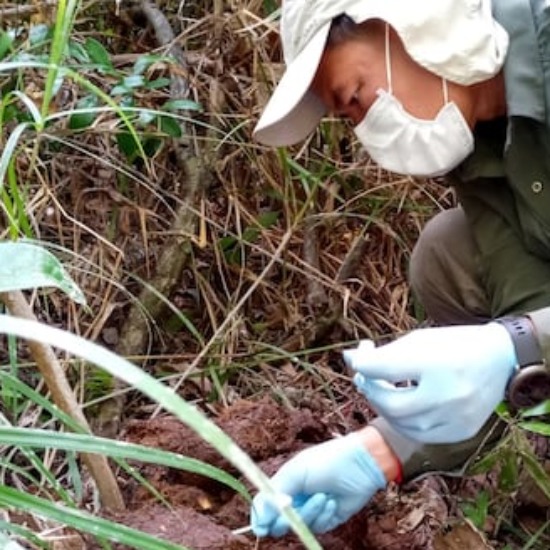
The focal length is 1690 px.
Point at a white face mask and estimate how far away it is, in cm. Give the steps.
Location: (413, 133)
Edges: (368, 109), (463, 160)
Span in the image = sqrt((463 - 368)**2 + (160 - 109)**2) = 108 px
True span ~ 12.4 cm
Depth = focal length * true span / span in the image = 1690 * 12.4 / 108 = 194.0 cm
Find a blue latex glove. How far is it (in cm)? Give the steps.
Location: (436, 379)
Edges: (358, 388), (513, 369)
Span in the image = sqrt((513 - 358)**2 + (388 - 369)**2) = 156 px
True span ~ 17.3 cm
Depth = focal length * true span / span in the image = 1690 * 17.3 / 156 = 187.4 cm
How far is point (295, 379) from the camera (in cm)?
234.3
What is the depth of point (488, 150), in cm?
204.1
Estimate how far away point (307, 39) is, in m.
1.896
